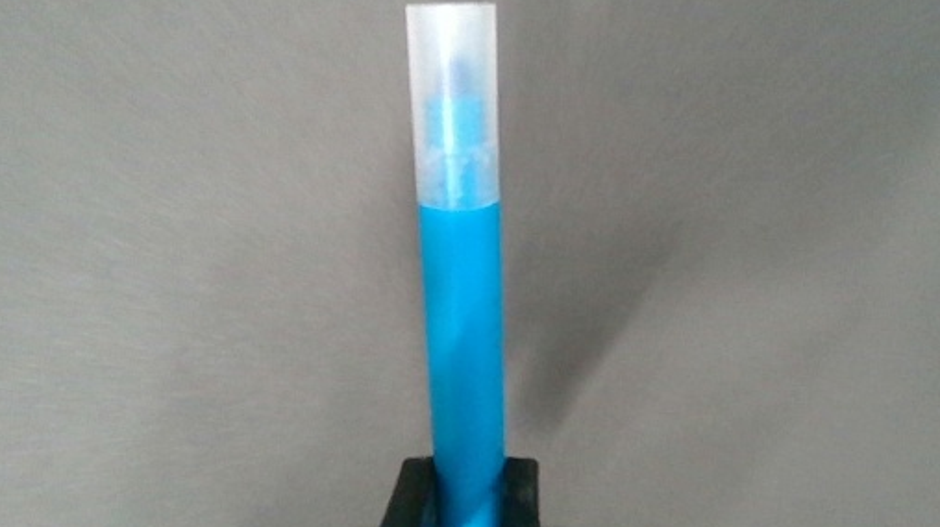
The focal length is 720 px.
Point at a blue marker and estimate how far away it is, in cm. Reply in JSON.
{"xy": [452, 36], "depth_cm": 11.7}
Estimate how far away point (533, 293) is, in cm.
19.5
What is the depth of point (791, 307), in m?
0.207
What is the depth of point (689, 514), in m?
0.224
